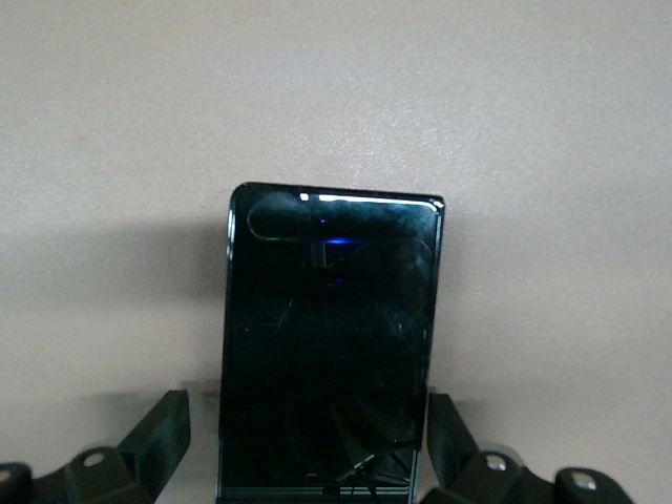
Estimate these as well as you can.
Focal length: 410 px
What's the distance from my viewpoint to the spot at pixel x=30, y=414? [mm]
Roughly 155 millimetres.
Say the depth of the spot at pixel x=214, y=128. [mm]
About 143 millimetres.
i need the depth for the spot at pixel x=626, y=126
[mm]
About 140 millimetres from the camera.
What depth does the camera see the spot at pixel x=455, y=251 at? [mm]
Approximately 146 millimetres.
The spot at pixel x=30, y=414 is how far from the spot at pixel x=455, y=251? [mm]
Best guess: 172 millimetres.
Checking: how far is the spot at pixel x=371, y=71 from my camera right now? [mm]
Close to 140 millimetres.
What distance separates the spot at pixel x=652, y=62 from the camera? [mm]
Maybe 138 millimetres.
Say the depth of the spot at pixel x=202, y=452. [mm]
Estimated at 155 millimetres.
